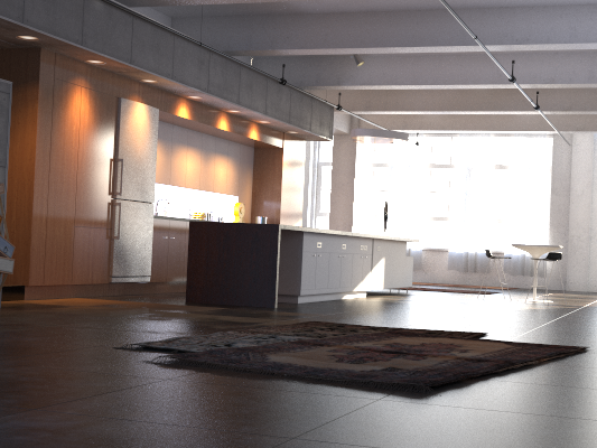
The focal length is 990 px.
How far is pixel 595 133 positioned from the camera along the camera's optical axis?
21.1 metres

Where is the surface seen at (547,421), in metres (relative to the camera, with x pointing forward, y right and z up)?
(4.15, 1.06, -0.84)

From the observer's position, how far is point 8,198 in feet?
35.6

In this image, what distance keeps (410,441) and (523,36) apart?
395 inches

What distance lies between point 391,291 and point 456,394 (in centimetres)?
1301

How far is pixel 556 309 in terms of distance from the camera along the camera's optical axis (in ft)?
45.7

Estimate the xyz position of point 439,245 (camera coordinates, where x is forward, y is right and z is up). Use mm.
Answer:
(24741, 3545, -550)

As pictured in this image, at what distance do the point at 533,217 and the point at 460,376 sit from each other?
62.9 feet

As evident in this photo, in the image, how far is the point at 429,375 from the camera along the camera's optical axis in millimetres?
5328

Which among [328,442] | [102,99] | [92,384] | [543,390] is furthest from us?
[102,99]

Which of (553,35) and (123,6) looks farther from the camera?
(553,35)

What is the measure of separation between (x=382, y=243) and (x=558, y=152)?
950cm

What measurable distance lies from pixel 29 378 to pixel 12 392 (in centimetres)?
48

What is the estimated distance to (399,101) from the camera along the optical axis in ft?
63.5

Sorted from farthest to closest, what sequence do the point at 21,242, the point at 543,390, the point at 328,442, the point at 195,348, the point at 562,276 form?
the point at 562,276
the point at 21,242
the point at 195,348
the point at 543,390
the point at 328,442

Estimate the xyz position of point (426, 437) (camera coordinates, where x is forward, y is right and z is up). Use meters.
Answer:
(3.69, 0.48, -0.80)

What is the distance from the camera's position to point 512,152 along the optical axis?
79.4 feet

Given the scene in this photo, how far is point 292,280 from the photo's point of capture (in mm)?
12471

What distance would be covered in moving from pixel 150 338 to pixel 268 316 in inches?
116

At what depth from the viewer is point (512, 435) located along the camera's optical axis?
3.80 meters

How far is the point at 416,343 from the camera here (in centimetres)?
731

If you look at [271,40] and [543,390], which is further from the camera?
[271,40]

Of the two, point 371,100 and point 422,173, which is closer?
point 371,100
